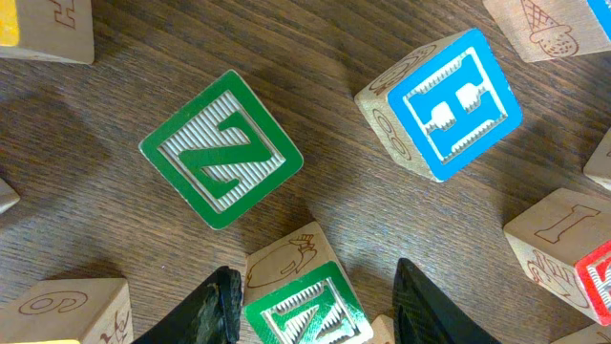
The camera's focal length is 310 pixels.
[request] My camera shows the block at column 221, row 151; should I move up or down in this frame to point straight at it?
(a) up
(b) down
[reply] (a) up
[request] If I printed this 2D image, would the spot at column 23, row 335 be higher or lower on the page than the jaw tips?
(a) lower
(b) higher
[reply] (a) lower
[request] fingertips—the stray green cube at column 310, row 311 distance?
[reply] 0.012 meters
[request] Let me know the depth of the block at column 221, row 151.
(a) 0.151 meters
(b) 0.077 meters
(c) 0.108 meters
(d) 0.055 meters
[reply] (b) 0.077 meters
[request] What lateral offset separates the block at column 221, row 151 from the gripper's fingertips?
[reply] left by 0.020 meters
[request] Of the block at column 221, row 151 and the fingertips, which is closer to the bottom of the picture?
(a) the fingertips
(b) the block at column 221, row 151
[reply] (a) the fingertips
